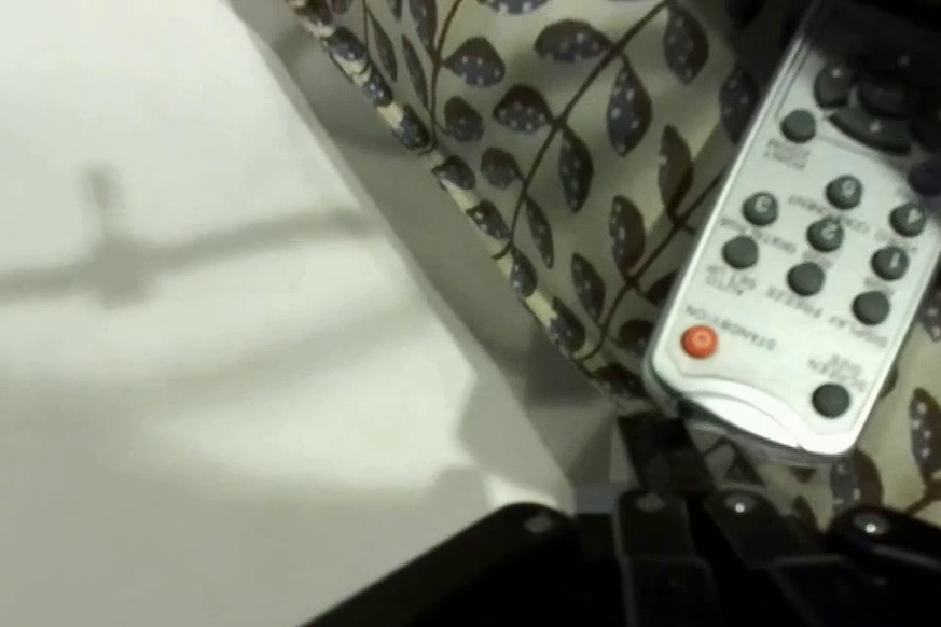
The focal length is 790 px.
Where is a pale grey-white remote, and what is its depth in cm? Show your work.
Location: (802, 248)
Opposite edges: (724, 186), (931, 279)
Size in pixels = √((931 − 724)² + (279 − 186)²) = 227 px
True size ≈ 4.6 cm
Distance from the camera = focal length × true size / size in pixels = 790 × 4.6 / 227 = 16.0 cm
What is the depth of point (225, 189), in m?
0.311
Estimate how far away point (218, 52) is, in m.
0.326
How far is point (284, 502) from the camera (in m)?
0.284
